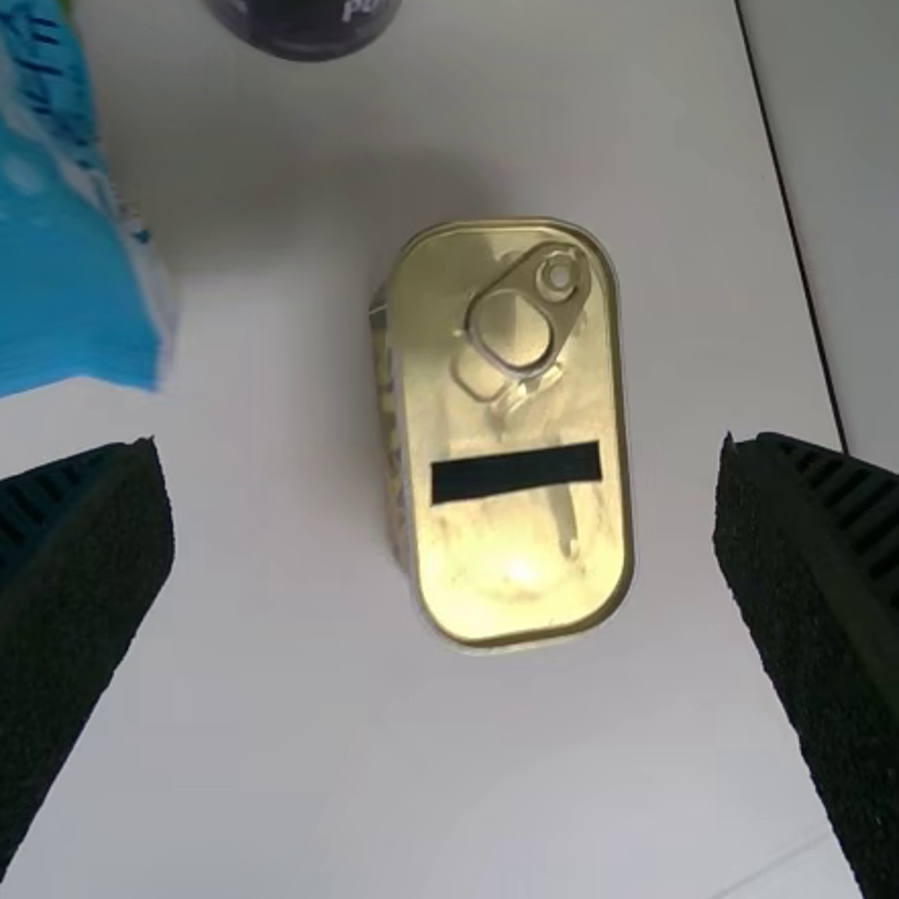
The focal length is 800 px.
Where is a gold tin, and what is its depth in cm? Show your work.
Position in the image: (518, 549)
Opposite edges: (486, 220), (517, 645)
Span in the image = sqrt((517 - 486)**2 + (645 - 220)**2) = 426 px
Real span ~ 8.7 cm
Distance = focal length * real span / span in the image = 800 * 8.7 / 426 = 16.3 cm
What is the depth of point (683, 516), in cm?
24.8
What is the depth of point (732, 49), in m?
0.245
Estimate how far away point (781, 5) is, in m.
0.234
